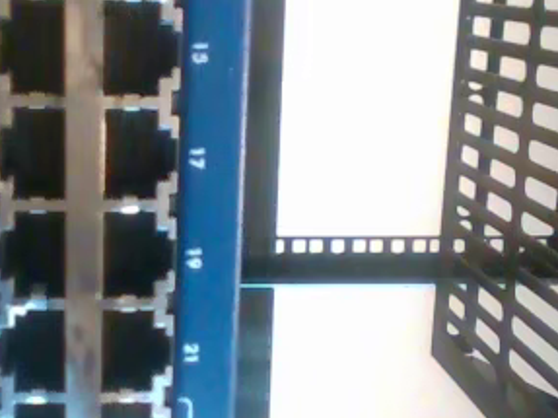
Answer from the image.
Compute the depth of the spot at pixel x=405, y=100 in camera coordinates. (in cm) Approx. 218.9 centimetres.
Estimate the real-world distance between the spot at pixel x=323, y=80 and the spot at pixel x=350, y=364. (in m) Approx. 0.944 metres.
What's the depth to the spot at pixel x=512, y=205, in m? Approx. 0.508 metres.
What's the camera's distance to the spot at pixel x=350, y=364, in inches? Approx. 114.0 inches.
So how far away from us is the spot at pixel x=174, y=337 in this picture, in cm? Approx. 16.4 centimetres.
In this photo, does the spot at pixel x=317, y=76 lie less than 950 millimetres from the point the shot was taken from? No.
